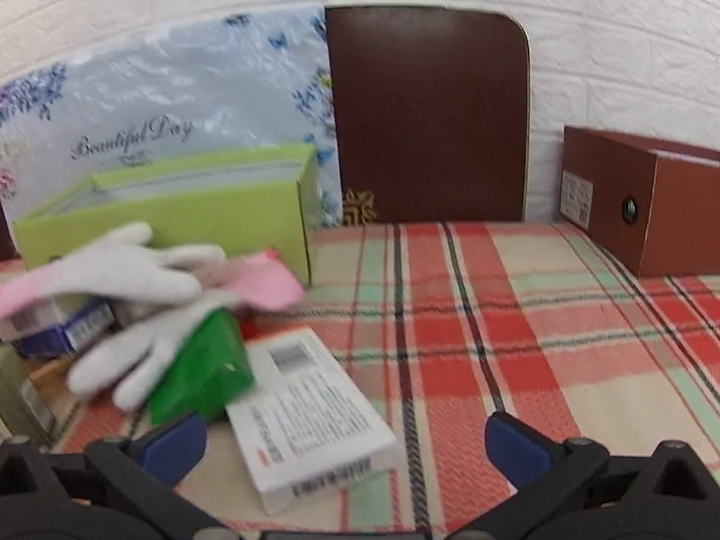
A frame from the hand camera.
Q: How about the white carton @ (308, 414), does it exceed 3 cm across?
A: yes
Q: What's the camera depth reading for the brown box @ (696, 220)?
A: ~28.5 cm
Q: dist the brown box @ (696, 220) to the white carton @ (308, 414)?
A: ~35.8 cm
